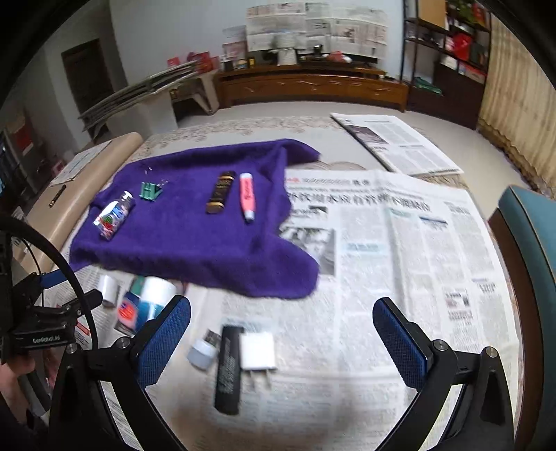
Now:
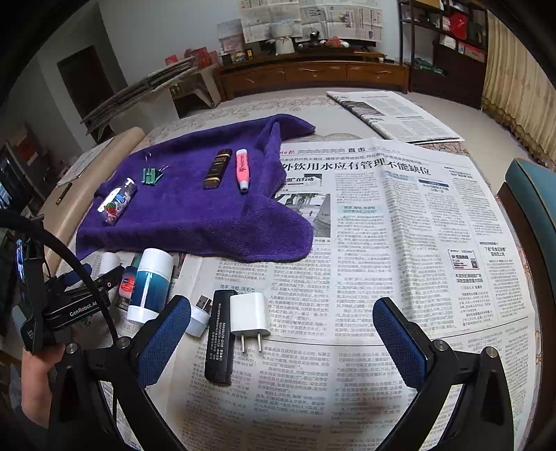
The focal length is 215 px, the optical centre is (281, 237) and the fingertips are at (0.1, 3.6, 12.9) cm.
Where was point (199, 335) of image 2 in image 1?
[206, 367]
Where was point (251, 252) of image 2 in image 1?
[258, 288]
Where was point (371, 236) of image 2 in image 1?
[373, 275]
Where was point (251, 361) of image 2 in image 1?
[259, 393]
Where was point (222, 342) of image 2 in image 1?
[231, 375]
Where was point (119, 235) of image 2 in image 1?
[118, 256]
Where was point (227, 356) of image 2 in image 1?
[236, 388]
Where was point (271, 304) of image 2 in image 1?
[278, 340]
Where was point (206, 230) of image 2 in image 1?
[212, 263]
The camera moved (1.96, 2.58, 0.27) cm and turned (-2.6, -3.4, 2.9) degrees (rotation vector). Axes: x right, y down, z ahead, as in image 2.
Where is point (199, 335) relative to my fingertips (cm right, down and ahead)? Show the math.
Match in image 1: (206, 367)
Lens distortion: large, but it has little effect on this depth
Corrected for the turn = (206, 367) rotated by (2.6, 3.4, -2.9) degrees = (228, 355)
Disparity in x = 228 − 199 = 29 px
Pixels from centre = 228 − 281 = -53 px
Depth = (focal length × move right − pixels from centre × move ahead) / disparity = (215 × 1.96 − (-53) × 0.27) / 29 = (421.4 − (-14.31)) / 29 = 435.71 / 29 = 15.0 cm
Right of the camera ≈ -6.6 cm
Down from the camera ≈ 7.9 cm
From the fingertips = (right, down, depth) − fingertips = (-6.6, 7.9, 15.0) − (0.1, 3.6, 12.9) = (-6.7, 4.3, 2.1) cm
If I closed now, would that point be between the fingertips? no
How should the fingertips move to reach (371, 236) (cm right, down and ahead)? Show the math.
Match in image 1: (373, 275)
Lens distortion: too large to triangulate
Depth ≈ 19.2 cm
Right of the camera ≈ 8.6 cm
Down from the camera ≈ 0.0 cm
From the fingertips = (right, down, depth) − fingertips = (8.6, 0.0, 19.2) − (0.1, 3.6, 12.9) = (8.5, -3.6, 6.3) cm
If I closed now, would that point be between the fingertips? no
